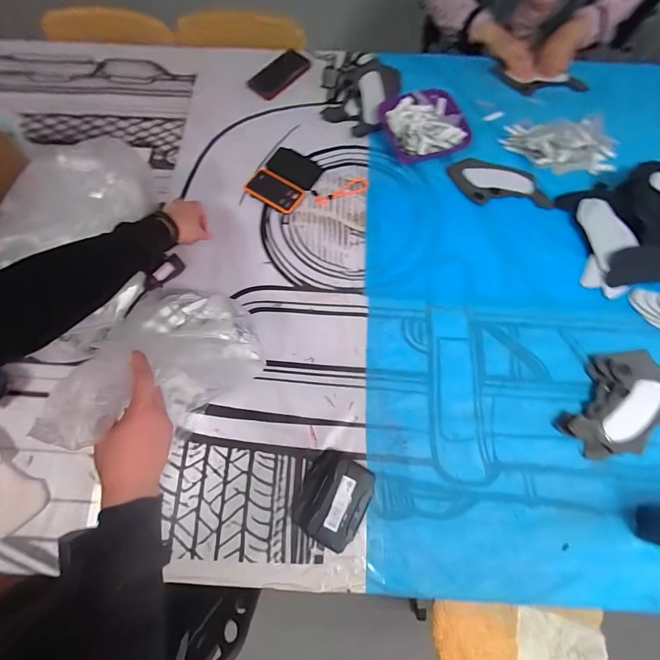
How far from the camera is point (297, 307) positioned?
25.59 inches

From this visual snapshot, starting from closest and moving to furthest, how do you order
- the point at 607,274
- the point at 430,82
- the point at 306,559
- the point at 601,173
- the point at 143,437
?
1. the point at 143,437
2. the point at 306,559
3. the point at 607,274
4. the point at 601,173
5. the point at 430,82

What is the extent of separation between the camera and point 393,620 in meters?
1.072

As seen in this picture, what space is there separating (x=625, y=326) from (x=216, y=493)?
0.808m

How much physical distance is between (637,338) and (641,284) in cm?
11.2

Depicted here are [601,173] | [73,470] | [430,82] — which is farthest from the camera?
[430,82]

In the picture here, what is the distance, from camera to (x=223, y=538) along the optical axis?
523 millimetres

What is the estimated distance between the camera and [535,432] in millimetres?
573

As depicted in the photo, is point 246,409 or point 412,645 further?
point 412,645

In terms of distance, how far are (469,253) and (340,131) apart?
471 millimetres

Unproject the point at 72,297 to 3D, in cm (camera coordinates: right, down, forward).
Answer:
(-43.1, -5.5, 55.1)

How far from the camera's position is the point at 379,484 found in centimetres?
54.3

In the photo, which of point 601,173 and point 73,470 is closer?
point 73,470

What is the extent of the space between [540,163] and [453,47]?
2.105ft

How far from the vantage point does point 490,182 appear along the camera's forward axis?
74.6 cm

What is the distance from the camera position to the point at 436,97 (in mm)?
833

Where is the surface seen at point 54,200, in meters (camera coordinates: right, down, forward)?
(-0.454, -0.214, 0.542)

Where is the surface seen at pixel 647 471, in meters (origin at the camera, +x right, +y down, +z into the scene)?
(0.538, 0.240, 0.557)

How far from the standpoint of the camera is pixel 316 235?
0.703 meters

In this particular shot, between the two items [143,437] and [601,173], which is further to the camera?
[601,173]

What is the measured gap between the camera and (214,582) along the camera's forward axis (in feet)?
1.660

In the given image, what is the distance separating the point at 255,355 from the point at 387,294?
0.935 ft

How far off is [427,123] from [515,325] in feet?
1.704
